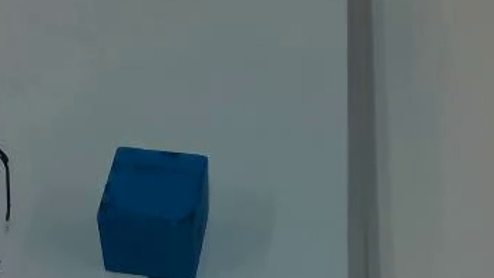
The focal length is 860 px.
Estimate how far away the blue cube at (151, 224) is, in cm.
45.8
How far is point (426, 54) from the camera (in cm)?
58.2
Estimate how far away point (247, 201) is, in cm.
49.8
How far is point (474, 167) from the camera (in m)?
0.52
